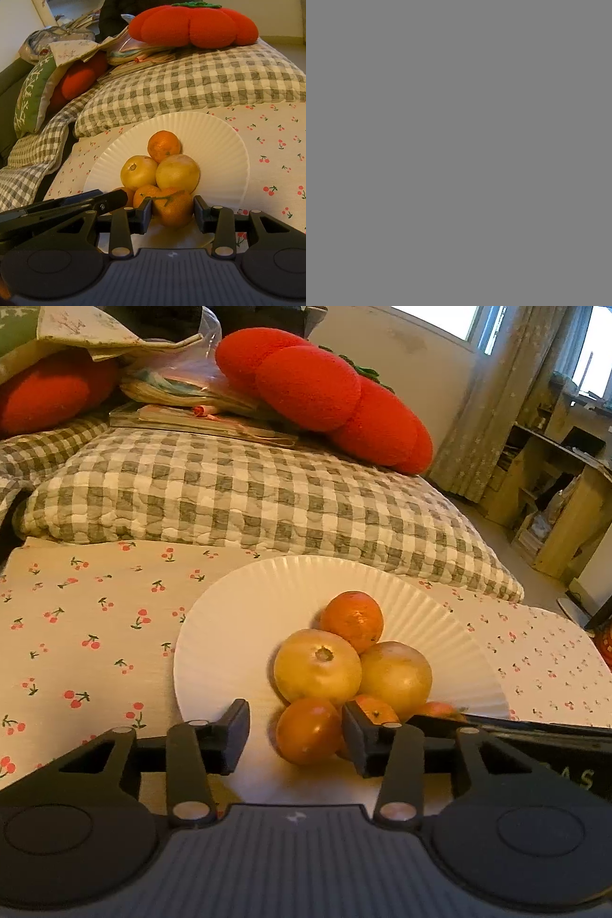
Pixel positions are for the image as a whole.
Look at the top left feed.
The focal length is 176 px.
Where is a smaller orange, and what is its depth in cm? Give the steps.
Position in the image: (164, 146)
Edge pixels: (148, 153), (177, 137)
Size in pixels = sqrt((177 - 148)**2 + (153 - 137)**2) = 33 px
Actual size ~ 4.1 cm
Distance from the camera = focal length * actual size / size in pixels = 176 * 4.1 / 33 = 21.9 cm
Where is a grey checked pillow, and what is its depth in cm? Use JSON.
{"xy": [197, 85], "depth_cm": 29.8}
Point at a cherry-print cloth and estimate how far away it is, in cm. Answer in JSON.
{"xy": [302, 164], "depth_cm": 18.0}
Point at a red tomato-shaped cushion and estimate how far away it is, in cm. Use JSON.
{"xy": [192, 24], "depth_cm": 30.0}
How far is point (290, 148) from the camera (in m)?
0.202
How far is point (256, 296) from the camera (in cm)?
3.3
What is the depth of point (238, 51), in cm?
31.3
